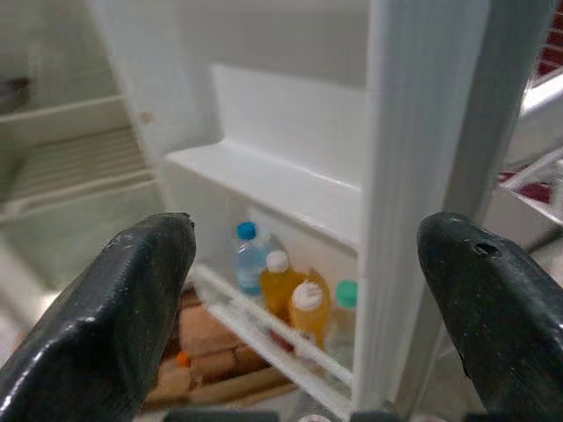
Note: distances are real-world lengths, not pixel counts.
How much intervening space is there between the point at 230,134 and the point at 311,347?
30.8 centimetres

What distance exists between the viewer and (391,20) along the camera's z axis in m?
0.172

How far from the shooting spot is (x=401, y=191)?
0.822 feet

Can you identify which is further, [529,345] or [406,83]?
[406,83]

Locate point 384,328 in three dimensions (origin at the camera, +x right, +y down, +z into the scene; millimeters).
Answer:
(102, 115, 357)

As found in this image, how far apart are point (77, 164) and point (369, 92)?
2.658 ft

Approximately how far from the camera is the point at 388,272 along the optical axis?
0.986 ft

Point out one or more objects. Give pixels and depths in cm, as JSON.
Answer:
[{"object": "blue-capped bottle", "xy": [252, 263], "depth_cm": 53.9}]

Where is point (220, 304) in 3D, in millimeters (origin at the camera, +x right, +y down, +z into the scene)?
(-116, 170, 664)

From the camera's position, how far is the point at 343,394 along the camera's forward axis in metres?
0.479

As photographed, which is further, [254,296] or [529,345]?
[254,296]

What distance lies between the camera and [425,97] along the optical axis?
214 mm

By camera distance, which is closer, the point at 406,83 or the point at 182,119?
the point at 406,83

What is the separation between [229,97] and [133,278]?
401 millimetres

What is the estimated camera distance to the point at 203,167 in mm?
455

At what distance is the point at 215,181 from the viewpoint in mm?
428

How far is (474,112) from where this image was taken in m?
0.231

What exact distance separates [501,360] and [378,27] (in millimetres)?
157
